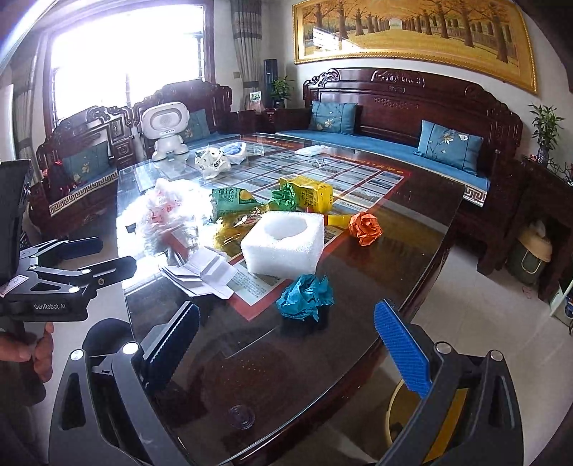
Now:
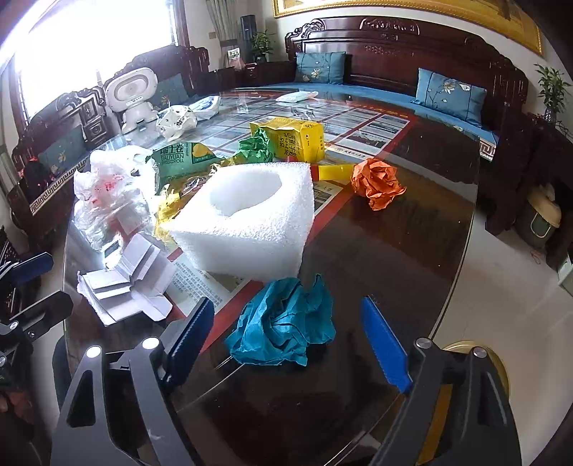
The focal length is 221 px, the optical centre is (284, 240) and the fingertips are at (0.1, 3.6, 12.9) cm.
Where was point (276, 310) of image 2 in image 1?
[304, 287]
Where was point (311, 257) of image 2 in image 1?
[320, 271]
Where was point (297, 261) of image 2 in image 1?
[314, 268]
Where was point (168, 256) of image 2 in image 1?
[228, 262]
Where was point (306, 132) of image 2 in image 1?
[321, 191]
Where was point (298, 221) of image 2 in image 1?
[316, 247]
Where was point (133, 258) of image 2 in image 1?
[202, 261]
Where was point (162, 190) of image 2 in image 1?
[218, 219]
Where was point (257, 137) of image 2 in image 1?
[285, 190]
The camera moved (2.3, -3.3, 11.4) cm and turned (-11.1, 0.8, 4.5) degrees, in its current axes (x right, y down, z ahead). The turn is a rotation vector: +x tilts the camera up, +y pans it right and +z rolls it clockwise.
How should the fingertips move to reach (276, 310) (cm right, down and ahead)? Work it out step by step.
In image 1: (304, 287)
Lens distortion: small
Without the rotation = (304, 287) rotated by (11.1, -0.8, -4.5) degrees = (302, 242)
Parallax in y = 242 - 310 = -68 px
Pixels from centre = 242 - 240 = 2 px
Depth = (focal length × move down - pixels from centre × move ahead) / parallax = (221 × (-3.3) - 2 × 11.4) / (-68) = (-729.3 - 22.8) / (-68) = -752.1 / (-68) = 11.1 cm
Right of the camera ≈ -0.4 cm
Down from the camera ≈ 3.7 cm
From the fingertips = (right, down, depth) - fingertips = (-0.4, 3.7, 11.1) - (0.1, 3.6, 12.9) = (-0.5, 0.1, -1.8) cm
Between the fingers? yes
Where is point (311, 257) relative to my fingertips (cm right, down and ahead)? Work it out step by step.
In image 1: (320, 271)
Lens distortion: small
Without the rotation = (320, 271) rotated by (11.1, -0.8, -4.5) degrees = (317, 225)
Parallax in y = 225 - 257 = -32 px
Pixels from centre = 225 - 240 = -15 px
Depth = (focal length × move down - pixels from centre × move ahead) / parallax = (221 × (-3.3) - (-15) × 11.4) / (-32) = (-729.3 - (-171)) / (-32) = -558.3 / (-32) = 17.4 cm
Right of the camera = (x - centre x) × depth / focal length = (311 - 284) × 17.4 / 221 = 2.1 cm
Down from the camera = (y - centre y) × depth / focal length = (257 - 240) × 17.4 / 221 = 1.3 cm
From the fingertips = (right, down, depth) - fingertips = (2.1, 1.3, 17.4) - (0.1, 3.6, 12.9) = (2.0, -2.3, 4.5) cm
Between the fingers? no
